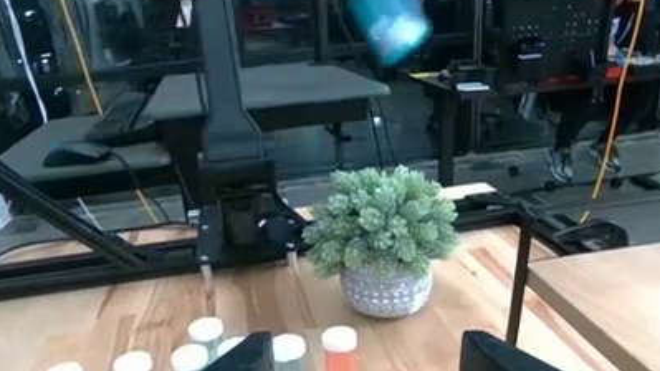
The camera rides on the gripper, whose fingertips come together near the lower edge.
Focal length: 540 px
Q: how much left or right till im lined up with the plant
[A] 4 cm left
[B] 4 cm right
A: [B]
